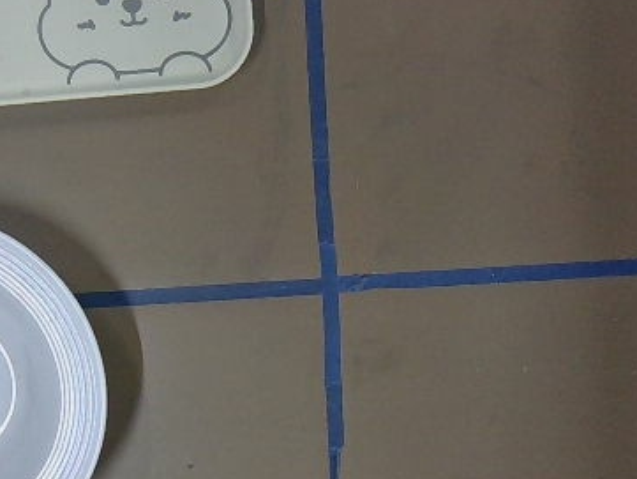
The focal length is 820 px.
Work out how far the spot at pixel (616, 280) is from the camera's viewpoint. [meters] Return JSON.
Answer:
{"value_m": 0.517}
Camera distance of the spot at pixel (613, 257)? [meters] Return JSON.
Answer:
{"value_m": 0.516}
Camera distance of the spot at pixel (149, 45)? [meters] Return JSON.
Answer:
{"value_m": 0.492}
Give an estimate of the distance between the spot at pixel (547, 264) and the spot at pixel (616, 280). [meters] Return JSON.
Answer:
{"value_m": 0.043}
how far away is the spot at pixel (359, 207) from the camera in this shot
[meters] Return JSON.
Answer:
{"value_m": 0.507}
